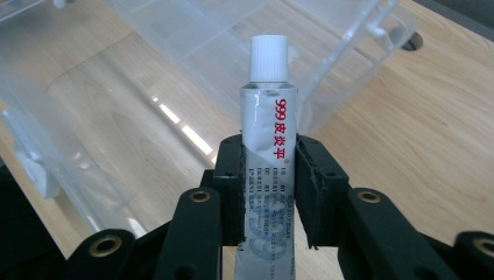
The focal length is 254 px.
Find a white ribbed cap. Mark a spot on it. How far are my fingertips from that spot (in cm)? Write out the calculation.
Where the fingertips would meet: at (266, 154), depth: about 11.2 cm
White ribbed cap: at (268, 56), depth: about 9.2 cm
Ahead = object depth - fingertip depth = 9.2 - 11.2 = -2.0 cm
Right of the fingertips: about -0.1 cm
Down from the fingertips: about -3.7 cm
Distance = sqrt(ahead^2 + right^2 + down^2) = sqrt((-2.0)^2 + (-0.1)^2 + (-3.7)^2) = 4.2 cm
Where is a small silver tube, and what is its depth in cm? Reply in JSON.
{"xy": [267, 157], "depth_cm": 9.2}
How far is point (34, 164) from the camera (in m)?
0.209
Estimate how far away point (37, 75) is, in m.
0.351
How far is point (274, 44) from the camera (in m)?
0.092
